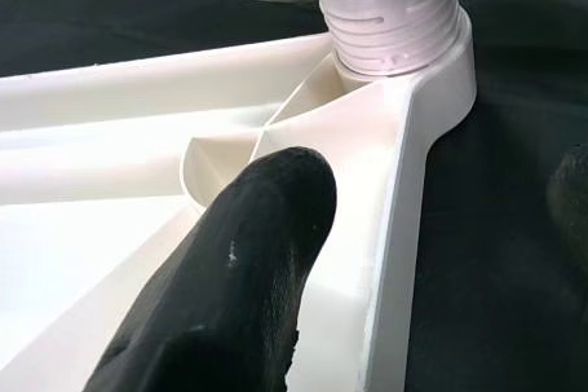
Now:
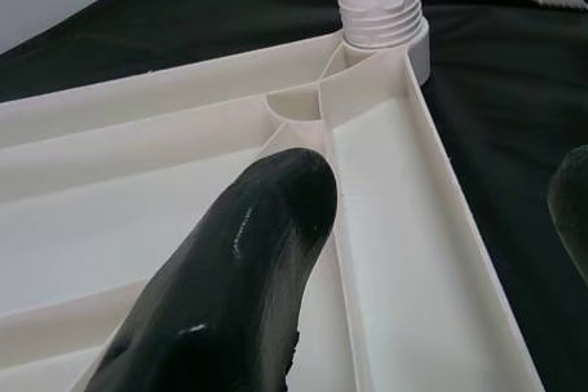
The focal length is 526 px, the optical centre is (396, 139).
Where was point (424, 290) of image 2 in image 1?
hidden
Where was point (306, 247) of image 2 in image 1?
on the gripper
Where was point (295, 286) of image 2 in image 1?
on the gripper
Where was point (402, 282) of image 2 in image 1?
hidden
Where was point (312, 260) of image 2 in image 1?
on the gripper
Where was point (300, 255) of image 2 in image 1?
on the gripper
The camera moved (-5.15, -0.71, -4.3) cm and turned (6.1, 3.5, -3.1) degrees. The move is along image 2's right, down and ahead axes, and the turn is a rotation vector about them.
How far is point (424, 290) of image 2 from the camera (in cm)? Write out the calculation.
In image 1: hidden, so can't triangulate
Estimated depth ≈ 21.4 cm
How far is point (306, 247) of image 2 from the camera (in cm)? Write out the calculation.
In image 1: it moves with the camera, so can't triangulate
Estimated depth ≈ 8.7 cm
